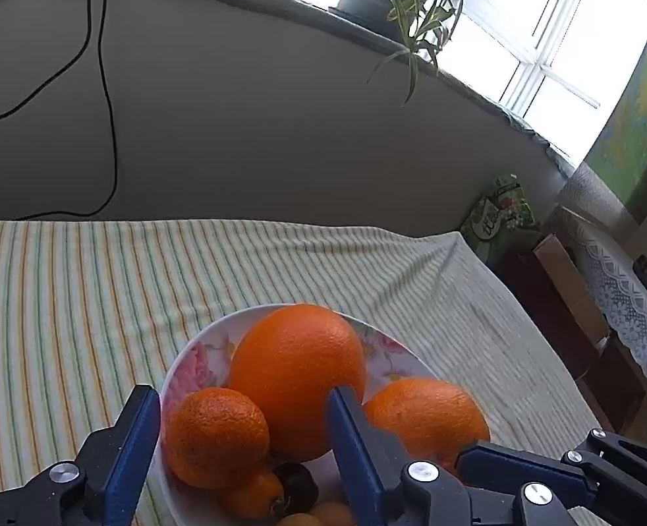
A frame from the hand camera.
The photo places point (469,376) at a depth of 31.9 cm.
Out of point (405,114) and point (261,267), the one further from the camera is point (405,114).
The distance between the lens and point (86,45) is 31.8 cm.
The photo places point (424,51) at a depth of 57.6 cm.
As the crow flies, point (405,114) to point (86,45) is 47.4 cm.
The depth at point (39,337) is 17.2 cm.
